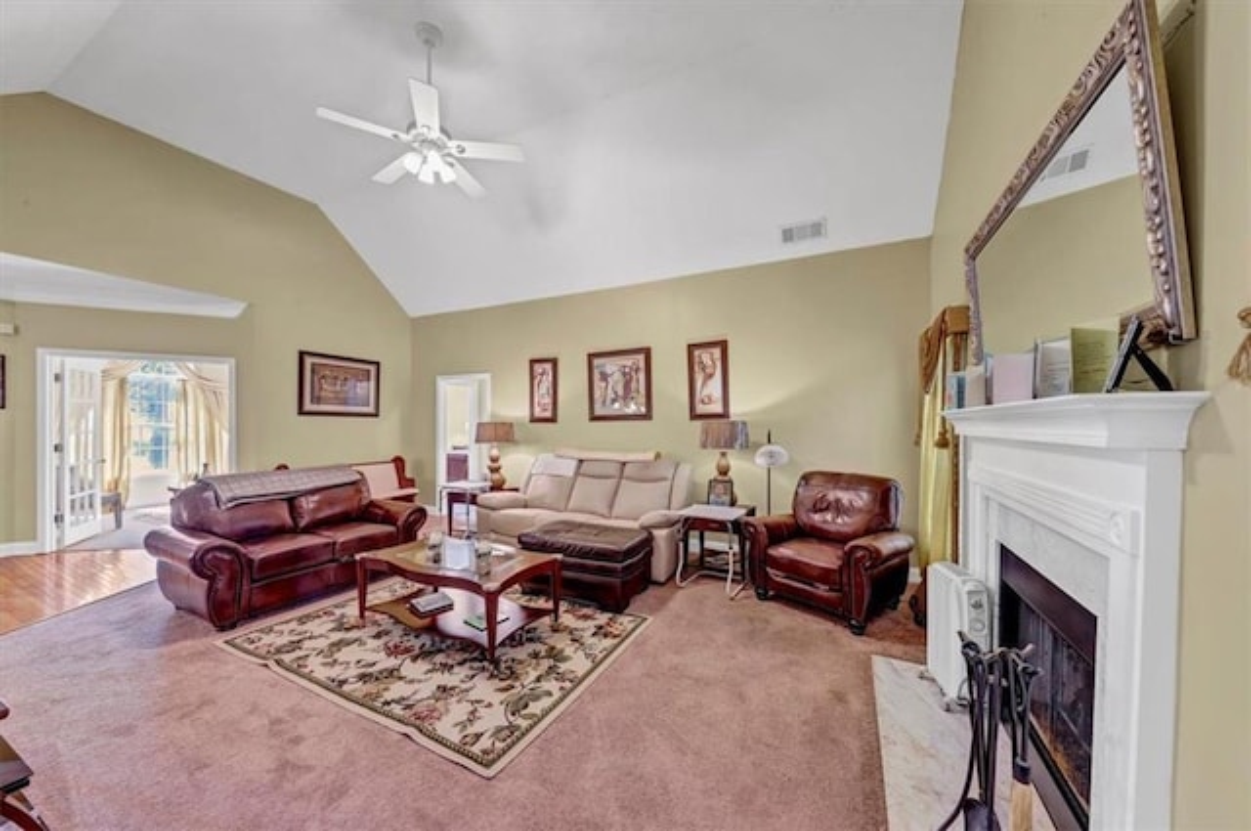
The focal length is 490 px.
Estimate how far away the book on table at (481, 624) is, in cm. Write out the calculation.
Endpoints: (464, 619), (509, 623)
Actual size ≈ 26.2 cm
Size in pixels = √((509 - 464)² + (623 - 619)²) = 45 px
Distance = focal length × actual size / size in pixels = 490 × 26.2 / 45 = 285.3 cm
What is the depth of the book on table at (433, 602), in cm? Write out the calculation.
Endpoints: (409, 609), (452, 599)
Actual size ≈ 26.9 cm
Size in pixels = √((452 - 409)² + (609 - 599)²) = 44 px
Distance = focal length × actual size / size in pixels = 490 × 26.9 / 44 = 299.6 cm
